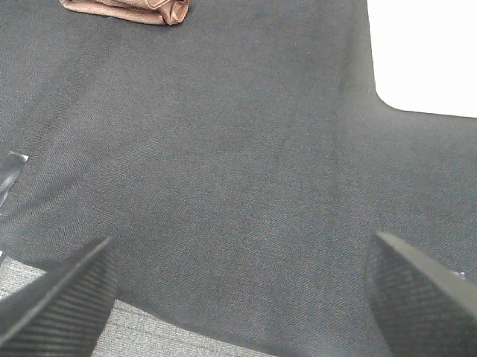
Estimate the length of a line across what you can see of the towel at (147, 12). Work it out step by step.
Physical span ≈ 15.0 cm
Endpoints: (80, 12), (187, 12)
Span in pixels = 187 - 80 = 107 px
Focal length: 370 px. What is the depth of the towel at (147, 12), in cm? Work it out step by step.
Depth = focal length · physical span / span in pixels = 370 · 15.0 / 107 = 51.9 cm
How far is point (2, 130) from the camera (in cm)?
41.4
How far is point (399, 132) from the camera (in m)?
0.419
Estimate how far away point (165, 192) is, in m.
0.377
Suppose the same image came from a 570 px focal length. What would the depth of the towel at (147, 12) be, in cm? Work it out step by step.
Depth = focal length · physical span / span in pixels = 570 · 15.0 / 107 = 79.9 cm
